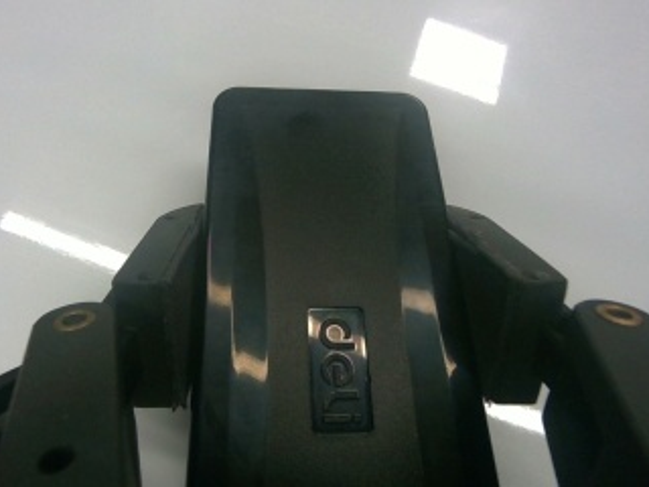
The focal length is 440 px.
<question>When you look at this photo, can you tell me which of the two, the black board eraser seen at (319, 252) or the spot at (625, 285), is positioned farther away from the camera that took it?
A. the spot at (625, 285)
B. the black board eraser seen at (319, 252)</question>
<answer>A.</answer>
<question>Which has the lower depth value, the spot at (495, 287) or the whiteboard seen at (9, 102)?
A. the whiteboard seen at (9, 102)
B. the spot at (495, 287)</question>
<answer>B.</answer>
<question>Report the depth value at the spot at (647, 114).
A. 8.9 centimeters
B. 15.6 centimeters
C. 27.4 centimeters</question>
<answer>B.</answer>
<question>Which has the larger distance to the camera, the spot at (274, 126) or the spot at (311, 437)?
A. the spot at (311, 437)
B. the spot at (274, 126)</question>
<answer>B.</answer>
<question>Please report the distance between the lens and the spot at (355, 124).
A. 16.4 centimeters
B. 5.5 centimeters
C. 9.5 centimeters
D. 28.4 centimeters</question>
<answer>C.</answer>
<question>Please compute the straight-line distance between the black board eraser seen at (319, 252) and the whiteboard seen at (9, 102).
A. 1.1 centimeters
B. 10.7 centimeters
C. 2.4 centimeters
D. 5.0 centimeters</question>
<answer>B.</answer>
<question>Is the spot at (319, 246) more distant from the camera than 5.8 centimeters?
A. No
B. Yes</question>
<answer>B.</answer>
